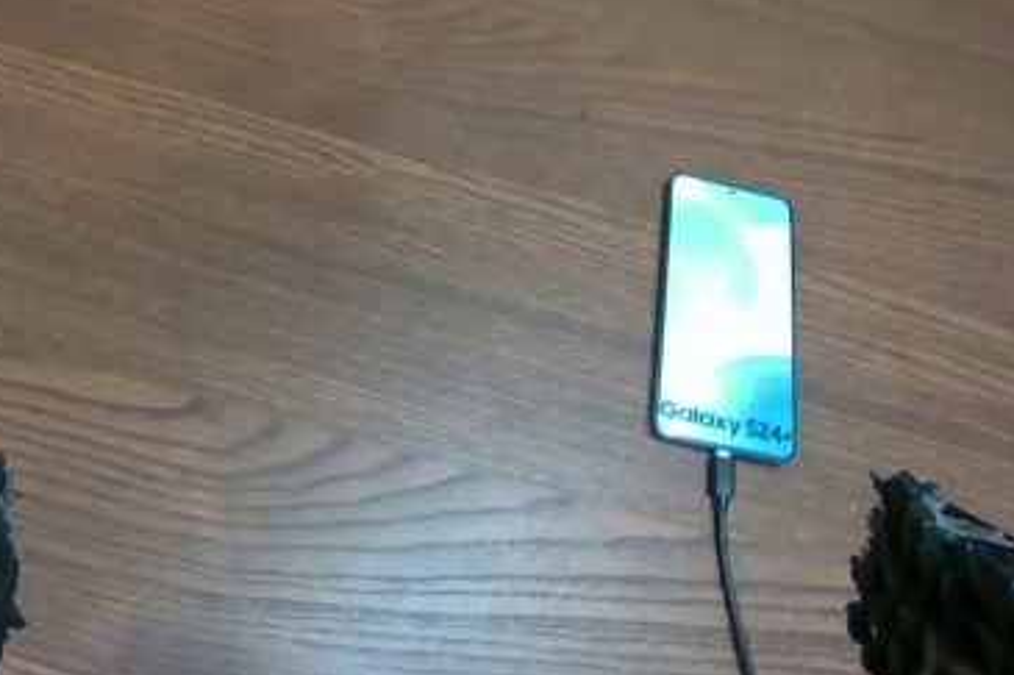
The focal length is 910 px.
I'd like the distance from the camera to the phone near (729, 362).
473 millimeters.
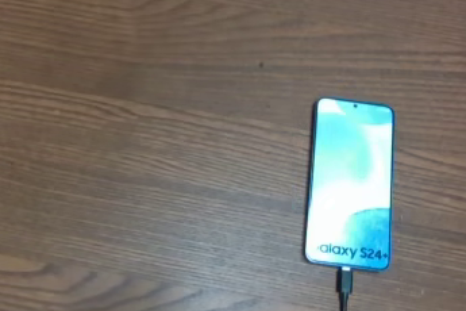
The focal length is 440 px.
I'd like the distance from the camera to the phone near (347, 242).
386 millimeters.
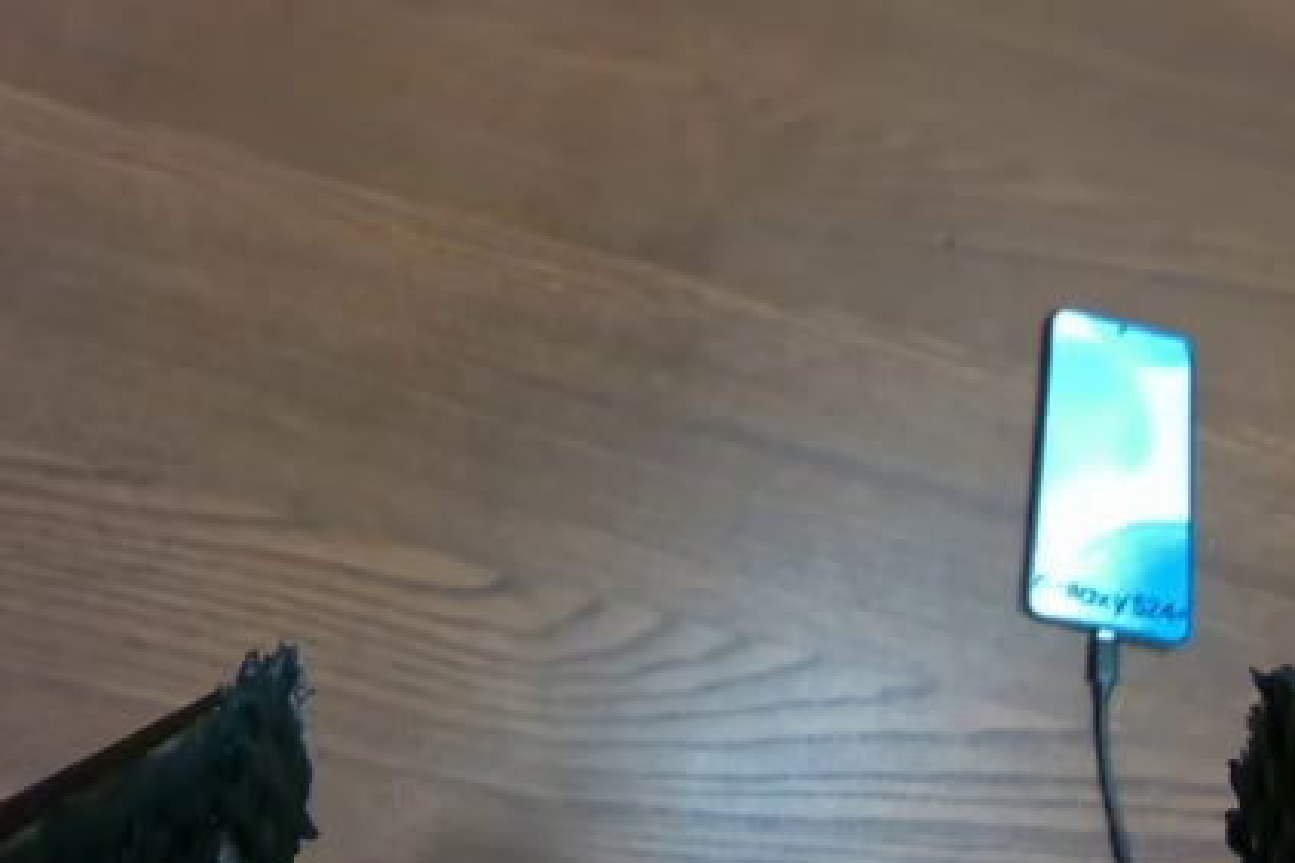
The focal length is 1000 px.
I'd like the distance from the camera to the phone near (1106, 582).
443 millimeters.
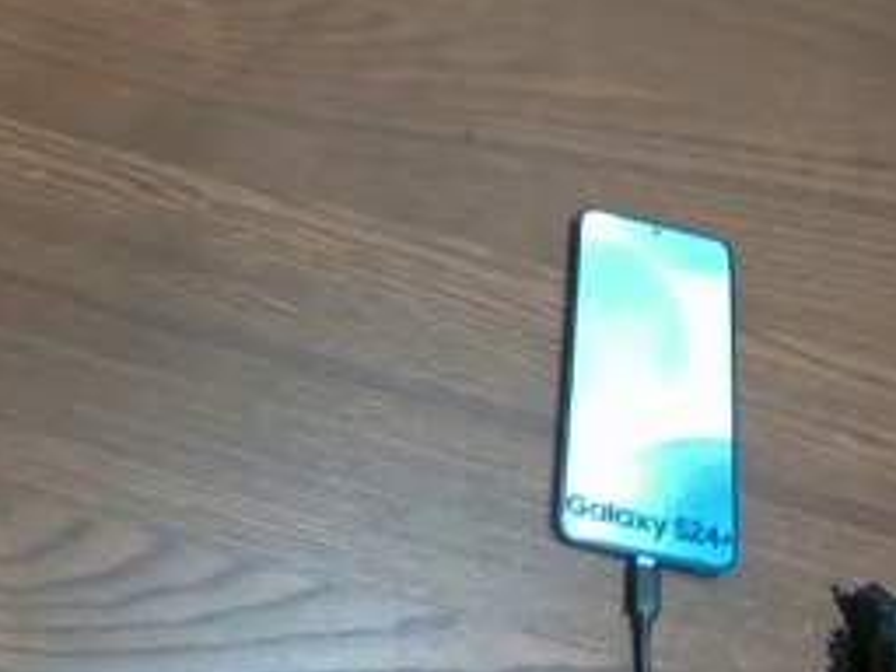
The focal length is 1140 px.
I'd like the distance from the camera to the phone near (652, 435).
476 millimeters.
